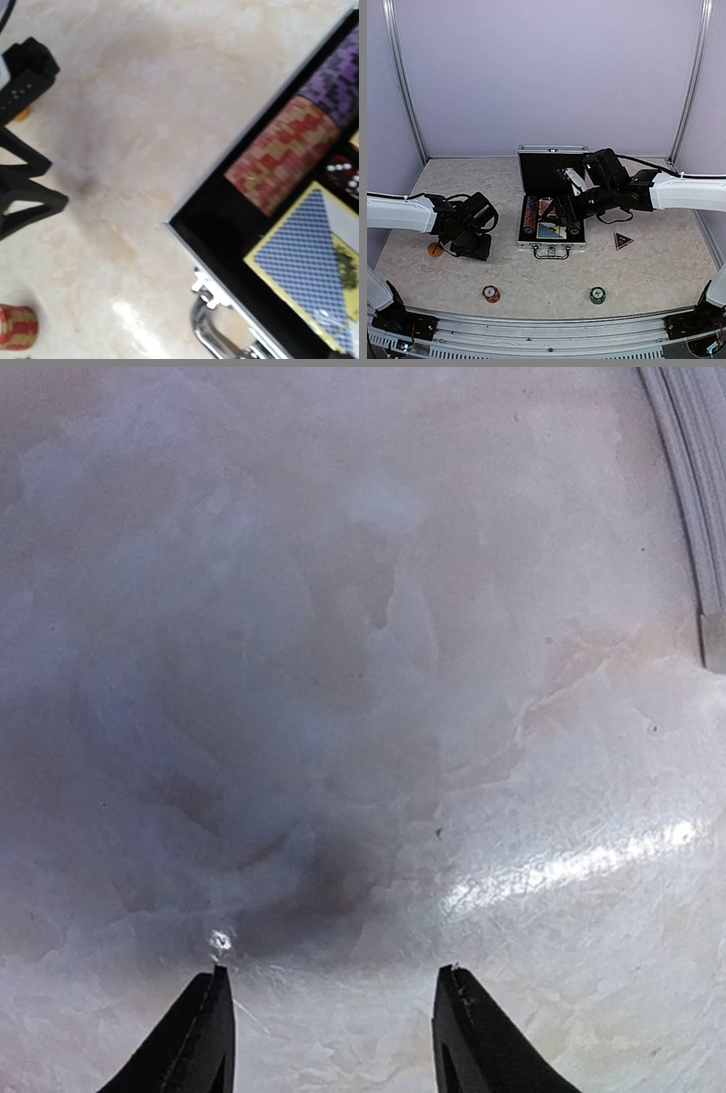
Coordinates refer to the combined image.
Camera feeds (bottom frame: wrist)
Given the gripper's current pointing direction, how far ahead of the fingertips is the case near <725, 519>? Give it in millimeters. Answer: 39
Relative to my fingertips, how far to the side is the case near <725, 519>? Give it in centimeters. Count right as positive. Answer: 9
